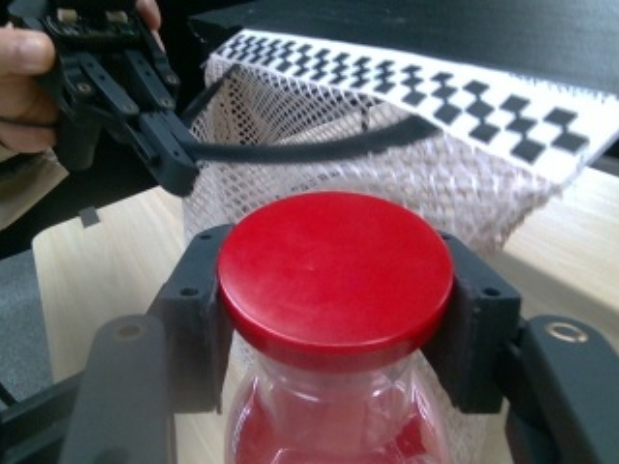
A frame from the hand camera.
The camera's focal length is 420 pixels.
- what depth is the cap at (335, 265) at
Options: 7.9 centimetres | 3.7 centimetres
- 7.9 centimetres
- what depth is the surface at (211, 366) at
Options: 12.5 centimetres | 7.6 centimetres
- 7.6 centimetres
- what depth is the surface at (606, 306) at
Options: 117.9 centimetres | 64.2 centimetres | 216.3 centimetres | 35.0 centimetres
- 35.0 centimetres
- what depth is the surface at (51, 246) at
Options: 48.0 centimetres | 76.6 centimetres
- 48.0 centimetres
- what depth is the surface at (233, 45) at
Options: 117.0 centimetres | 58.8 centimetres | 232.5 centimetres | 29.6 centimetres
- 29.6 centimetres
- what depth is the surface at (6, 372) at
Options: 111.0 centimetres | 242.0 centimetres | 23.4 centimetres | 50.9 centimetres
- 111.0 centimetres
